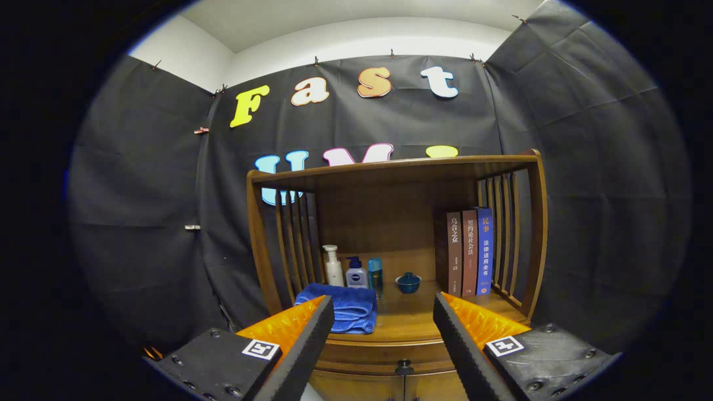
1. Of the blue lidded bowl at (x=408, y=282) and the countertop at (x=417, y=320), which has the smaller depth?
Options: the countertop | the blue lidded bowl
the countertop
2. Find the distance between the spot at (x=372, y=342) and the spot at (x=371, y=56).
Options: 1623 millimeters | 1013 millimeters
1623 millimeters
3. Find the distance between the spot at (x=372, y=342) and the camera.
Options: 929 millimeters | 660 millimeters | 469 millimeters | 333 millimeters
333 millimeters
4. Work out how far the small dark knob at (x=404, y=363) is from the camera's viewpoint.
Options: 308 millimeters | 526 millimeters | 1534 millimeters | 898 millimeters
308 millimeters
